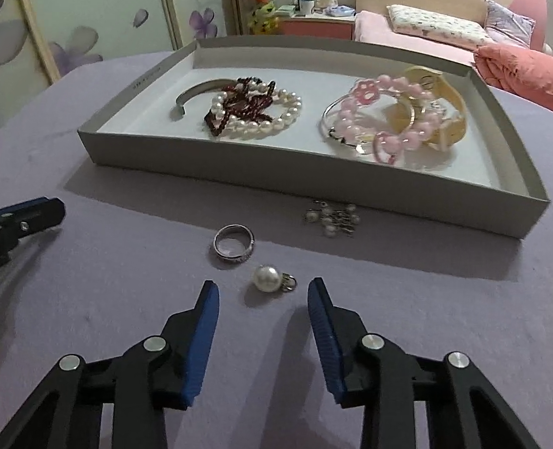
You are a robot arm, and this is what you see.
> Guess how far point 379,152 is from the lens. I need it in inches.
6.6 inches
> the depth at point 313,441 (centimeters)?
9.2 centimeters
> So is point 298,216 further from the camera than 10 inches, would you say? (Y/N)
N
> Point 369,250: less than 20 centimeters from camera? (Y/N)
Y
